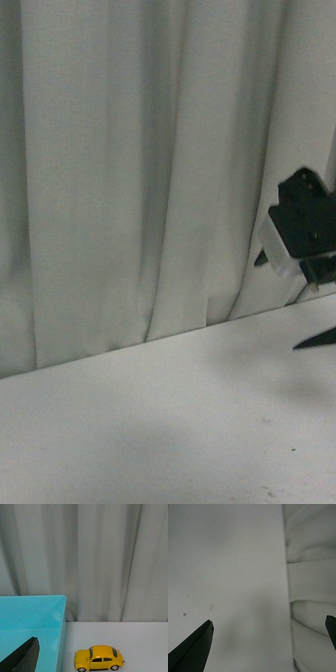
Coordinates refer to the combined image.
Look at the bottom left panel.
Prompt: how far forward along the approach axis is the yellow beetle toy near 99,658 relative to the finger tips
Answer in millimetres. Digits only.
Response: 185

